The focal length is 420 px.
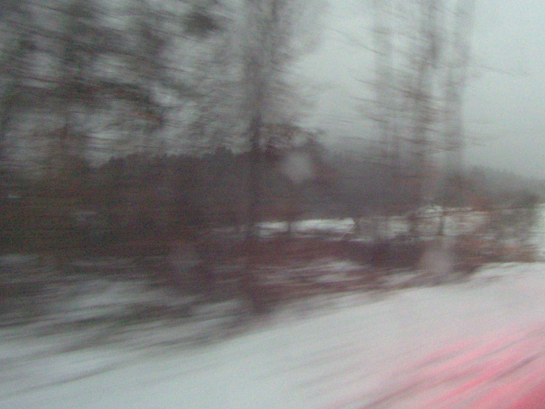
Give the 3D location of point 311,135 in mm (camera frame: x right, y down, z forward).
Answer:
(4250, -7033, 44354)

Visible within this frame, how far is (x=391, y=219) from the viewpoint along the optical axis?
38.7 ft

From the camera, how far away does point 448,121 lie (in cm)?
958

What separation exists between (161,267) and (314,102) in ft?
34.1

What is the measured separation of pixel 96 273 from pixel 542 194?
1455 centimetres

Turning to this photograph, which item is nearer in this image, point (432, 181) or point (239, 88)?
point (239, 88)

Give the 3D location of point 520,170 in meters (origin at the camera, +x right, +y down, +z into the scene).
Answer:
(8.18, -1.08, 13.10)

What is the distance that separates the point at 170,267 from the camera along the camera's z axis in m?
10.6

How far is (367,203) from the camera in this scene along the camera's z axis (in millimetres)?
13921

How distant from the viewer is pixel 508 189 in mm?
13660

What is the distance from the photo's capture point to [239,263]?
10475 mm

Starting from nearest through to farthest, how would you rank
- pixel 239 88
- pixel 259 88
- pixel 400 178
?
pixel 259 88 < pixel 239 88 < pixel 400 178

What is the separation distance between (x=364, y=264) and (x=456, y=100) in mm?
5448

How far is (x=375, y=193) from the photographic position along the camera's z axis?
13521 mm

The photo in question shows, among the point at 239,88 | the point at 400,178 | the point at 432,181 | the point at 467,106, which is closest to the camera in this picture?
the point at 239,88

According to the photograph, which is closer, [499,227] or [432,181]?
[432,181]

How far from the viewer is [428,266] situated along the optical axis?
39.2 ft

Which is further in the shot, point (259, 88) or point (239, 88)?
point (239, 88)

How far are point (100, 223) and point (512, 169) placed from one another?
12.1 meters

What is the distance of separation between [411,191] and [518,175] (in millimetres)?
4195

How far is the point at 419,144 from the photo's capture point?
11.9m

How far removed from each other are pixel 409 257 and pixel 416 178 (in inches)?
86.0

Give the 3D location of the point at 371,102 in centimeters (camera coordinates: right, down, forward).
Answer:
(356, -350, 1468)
